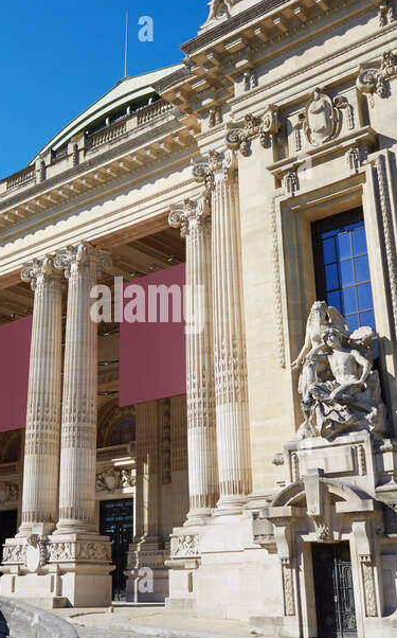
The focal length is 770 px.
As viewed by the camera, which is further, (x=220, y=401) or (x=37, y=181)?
(x=37, y=181)

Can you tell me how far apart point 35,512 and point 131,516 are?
23.6ft

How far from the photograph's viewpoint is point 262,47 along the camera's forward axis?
23.5m

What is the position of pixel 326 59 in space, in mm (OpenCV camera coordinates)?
(3509, -7148, 22058)

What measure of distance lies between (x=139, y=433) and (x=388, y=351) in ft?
54.9

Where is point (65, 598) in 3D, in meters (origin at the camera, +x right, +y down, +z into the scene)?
(-4.31, 9.01, 24.25)

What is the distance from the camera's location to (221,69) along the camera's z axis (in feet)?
79.6

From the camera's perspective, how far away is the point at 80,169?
29832 mm

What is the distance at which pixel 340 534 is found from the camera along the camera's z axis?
16682 mm

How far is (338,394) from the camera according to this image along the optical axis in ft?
59.5

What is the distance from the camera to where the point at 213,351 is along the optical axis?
76.6 feet

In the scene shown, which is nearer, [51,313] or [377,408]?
[377,408]

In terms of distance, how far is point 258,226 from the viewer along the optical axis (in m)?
22.4

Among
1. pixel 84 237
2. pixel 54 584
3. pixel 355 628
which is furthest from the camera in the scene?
pixel 84 237

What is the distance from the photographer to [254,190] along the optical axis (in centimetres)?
2278

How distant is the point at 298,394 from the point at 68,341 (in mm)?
10966

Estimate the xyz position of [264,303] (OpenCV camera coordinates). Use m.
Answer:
(1.78, -0.40, 21.53)

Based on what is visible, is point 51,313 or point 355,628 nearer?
point 355,628

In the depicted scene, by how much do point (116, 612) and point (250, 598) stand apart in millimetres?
5117

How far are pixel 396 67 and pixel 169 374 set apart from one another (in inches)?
444

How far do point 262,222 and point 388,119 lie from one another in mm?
4290

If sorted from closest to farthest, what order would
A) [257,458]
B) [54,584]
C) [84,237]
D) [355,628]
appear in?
[355,628], [257,458], [54,584], [84,237]

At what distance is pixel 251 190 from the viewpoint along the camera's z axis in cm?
2287
